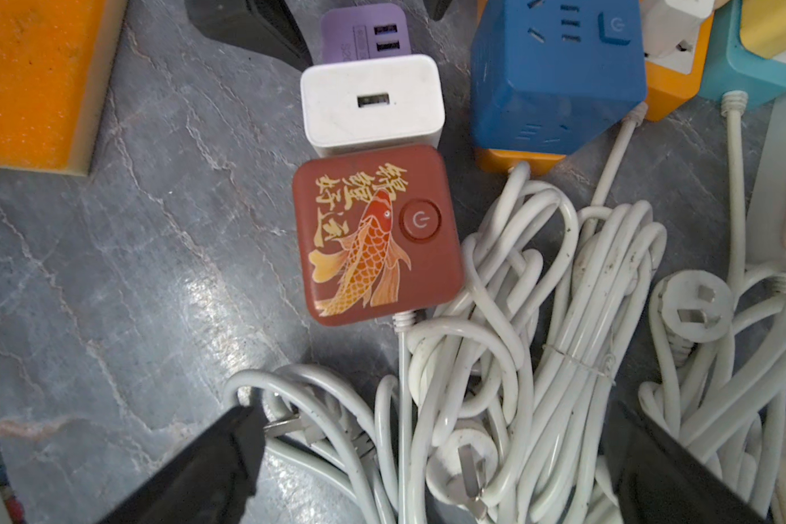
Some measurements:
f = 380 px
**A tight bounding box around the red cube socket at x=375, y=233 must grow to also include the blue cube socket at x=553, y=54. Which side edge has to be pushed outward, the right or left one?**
right

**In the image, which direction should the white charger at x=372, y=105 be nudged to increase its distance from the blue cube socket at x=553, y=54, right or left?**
left

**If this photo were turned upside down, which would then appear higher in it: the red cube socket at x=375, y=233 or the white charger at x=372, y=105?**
the red cube socket

